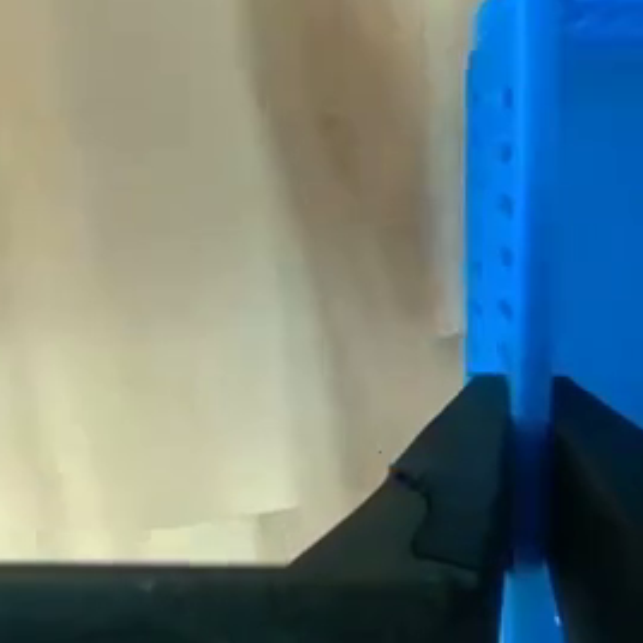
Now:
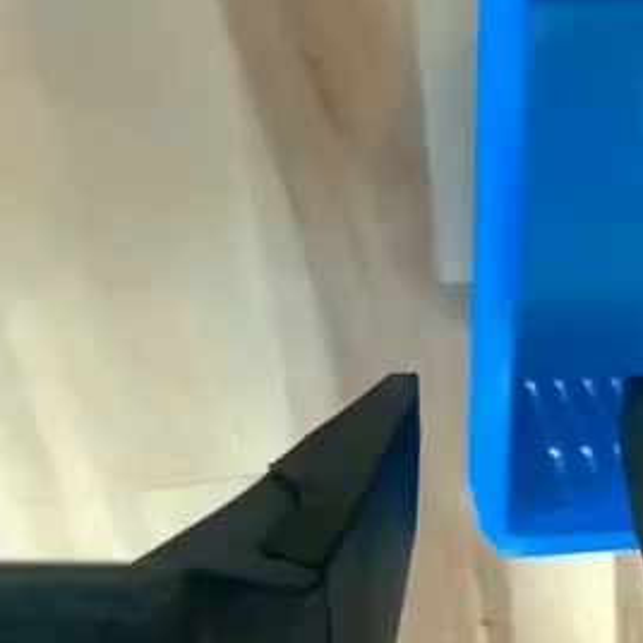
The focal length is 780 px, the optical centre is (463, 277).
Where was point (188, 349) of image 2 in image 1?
[199, 388]
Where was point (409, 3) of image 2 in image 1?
[419, 75]
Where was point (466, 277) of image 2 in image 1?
[464, 326]
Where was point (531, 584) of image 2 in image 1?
hidden
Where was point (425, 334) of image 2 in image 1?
[423, 380]
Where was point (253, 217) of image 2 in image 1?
[268, 265]
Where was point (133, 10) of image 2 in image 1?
[169, 74]
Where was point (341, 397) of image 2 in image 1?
[343, 439]
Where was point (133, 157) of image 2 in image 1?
[160, 206]
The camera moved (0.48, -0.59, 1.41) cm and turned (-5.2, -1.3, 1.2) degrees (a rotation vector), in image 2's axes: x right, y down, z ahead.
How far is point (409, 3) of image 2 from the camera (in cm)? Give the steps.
In image 1: (419, 75)
Lens distortion: small
Corrected for the turn = (419, 75) rotated by (5.2, 1.3, -1.2) degrees = (431, -1)
Disparity in x = 431 - 409 = 22 px
Pixels from centre = 431 - 463 = -32 px
Depth = (focal length * move right - pixels from centre * move ahead) / disparity = (780 * 0.48 - (-32) * 1.41) / 22 = (374.4 - (-45.12)) / 22 = 419.52 / 22 = 19.1 cm
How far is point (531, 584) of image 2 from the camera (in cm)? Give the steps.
In image 1: hidden, so can't triangulate
Depth by eye ≈ 24.2 cm
